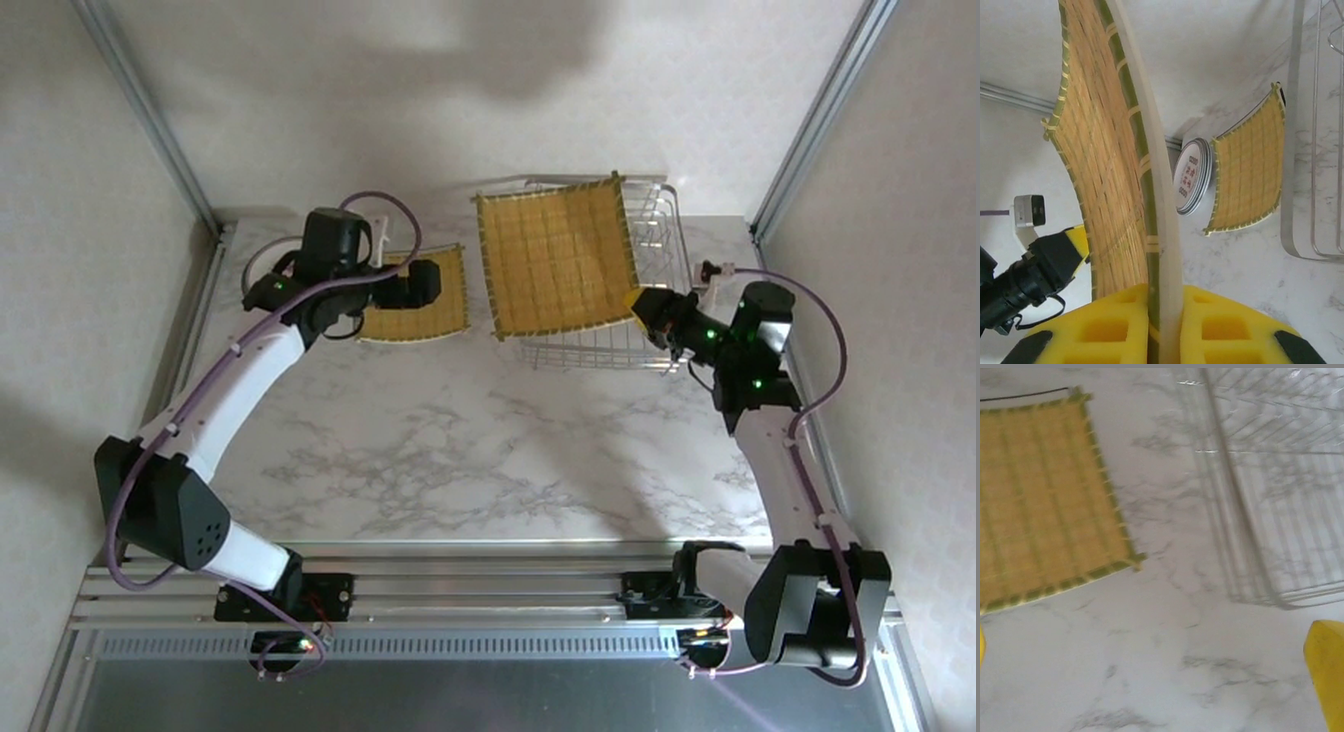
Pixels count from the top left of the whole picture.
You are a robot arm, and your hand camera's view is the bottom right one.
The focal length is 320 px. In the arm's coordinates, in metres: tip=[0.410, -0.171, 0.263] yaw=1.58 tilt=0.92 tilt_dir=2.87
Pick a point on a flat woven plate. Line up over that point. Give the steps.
Flat woven plate: pixel (995, 536)
Where the gripper would land: (1057, 646)
Gap right in the image ≈ -0.071 m
Gap up in the image ≈ 0.099 m
Image right, in the arm's axes = (cos(yaw), sin(yaw)) = (cos(1.58), sin(1.58)) = (-0.009, 1.000)
Image up, in the arm's axes = (-sin(yaw), cos(yaw)) = (-1.000, -0.009)
Move = gap right × image right + gap up × image up = -0.071 × (-0.009, 1.000) + 0.099 × (-1.000, -0.009) = (-0.098, -0.072) m
New position = tip + move = (0.410, -0.171) + (-0.098, -0.072) = (0.312, -0.243) m
Length of the move = √((-0.098)² + (-0.072)²) = 0.122 m
Lined up to begin with (within 0.02 m)? 0.122 ≥ 0.02, so no
